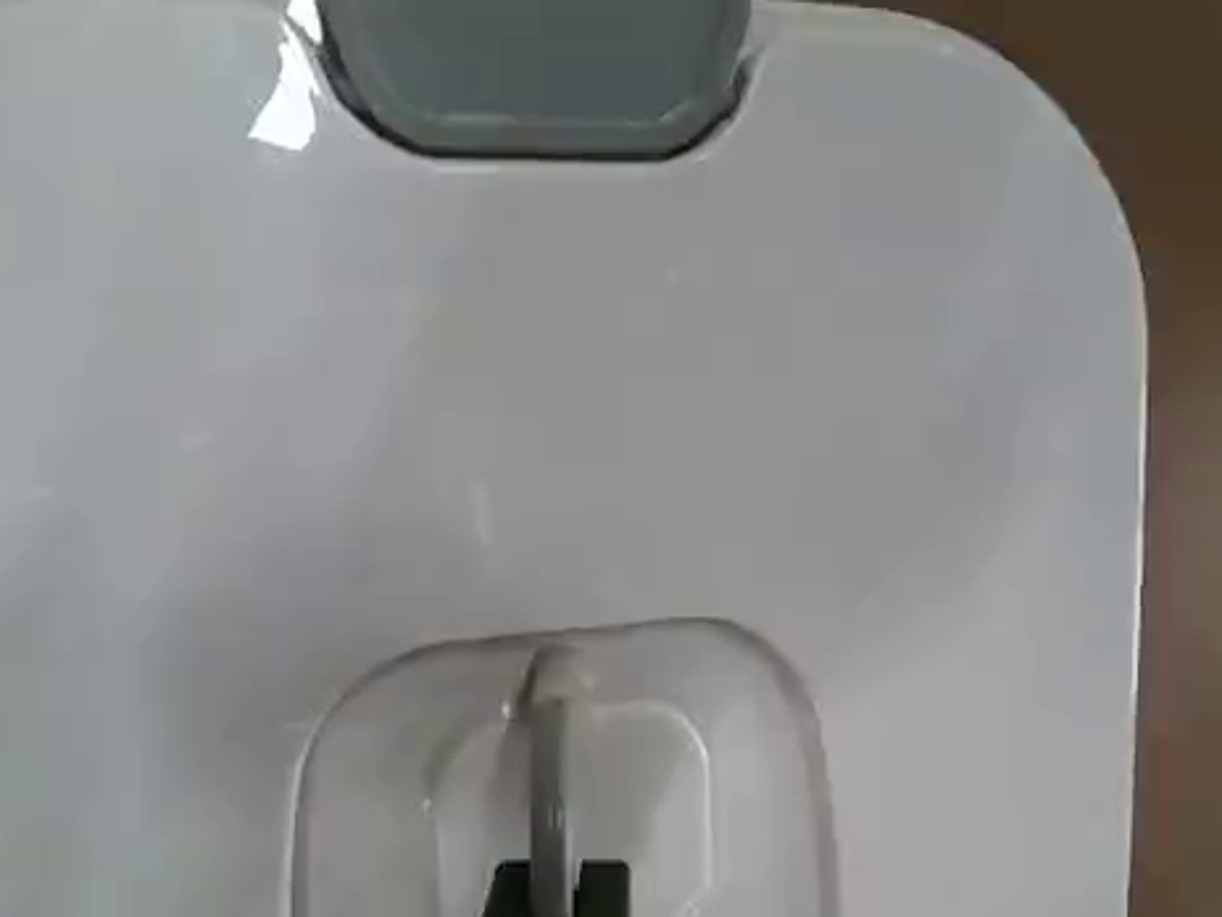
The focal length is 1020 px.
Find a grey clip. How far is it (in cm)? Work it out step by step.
Pixel: (535, 46)
Edge pixels: (322, 37), (742, 69)
Apparent span = sqrt((742 - 322)**2 + (69 - 37)**2) = 421 px
Actual span ~ 6.4 cm
Distance = focal length * actual span / apparent span = 1020 * 6.4 / 421 = 15.5 cm
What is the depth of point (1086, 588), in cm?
19.8
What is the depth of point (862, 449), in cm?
18.1
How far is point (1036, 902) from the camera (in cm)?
20.6
